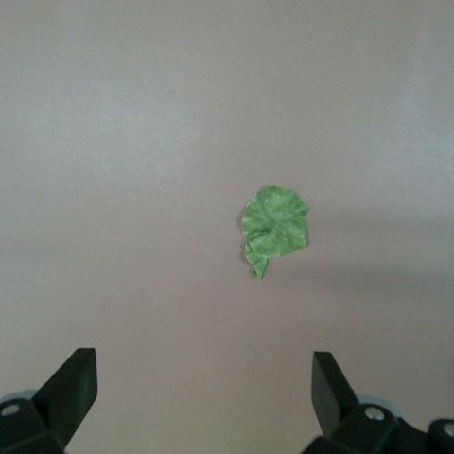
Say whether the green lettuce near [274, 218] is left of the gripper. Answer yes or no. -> No
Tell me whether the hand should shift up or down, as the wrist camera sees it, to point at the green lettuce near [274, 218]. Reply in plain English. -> In the camera picture, the jaws need to travel toward the green lettuce near [274, 218] by going up.
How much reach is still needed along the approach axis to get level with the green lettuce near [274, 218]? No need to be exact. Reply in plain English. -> Depth-wise, along the approach, the green lettuce near [274, 218] lies in front of the fingers by 407 mm.
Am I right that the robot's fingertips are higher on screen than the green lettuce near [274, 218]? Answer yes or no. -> No.
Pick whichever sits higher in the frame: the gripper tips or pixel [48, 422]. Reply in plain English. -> The gripper tips are higher in the frame.
